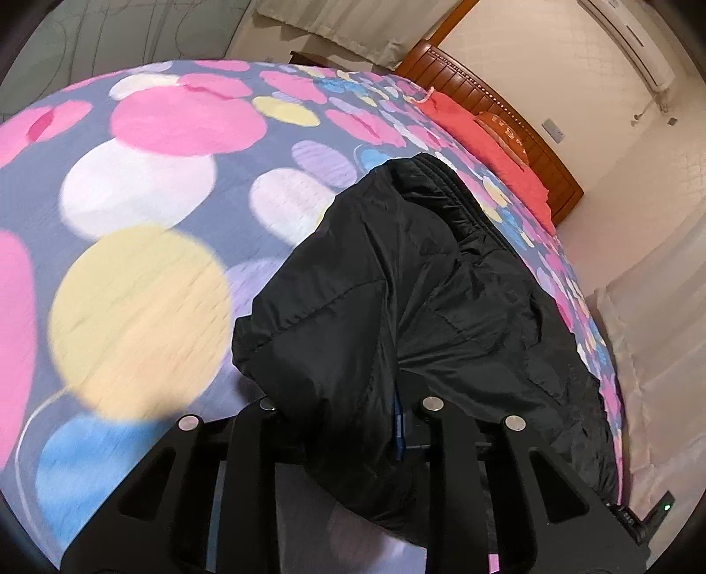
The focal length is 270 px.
Checking: how far is pixel [428, 445] from my camera right now (inches)?
2.6 inches
how far between pixel [561, 141] and pixel [285, 78]
Report lengths in inches.
68.7 inches
Pixel [390, 296] or pixel [561, 141]: which one is farther away from the camera?
pixel [561, 141]
Depth-wise, how much farther is pixel [285, 78] than pixel [171, 292] (inches)?
11.1 inches
Tell me how far into the scene pixel [257, 164] sits, measured from the camera. Report lengths in inches.
8.0 inches
What's the distance to pixel [452, 192] from the camera position (inches)?
9.2 inches
I need the actual distance from pixel [428, 445] to pixel [390, 296], not the on-screen one. Report lengths in inches.
3.2 inches
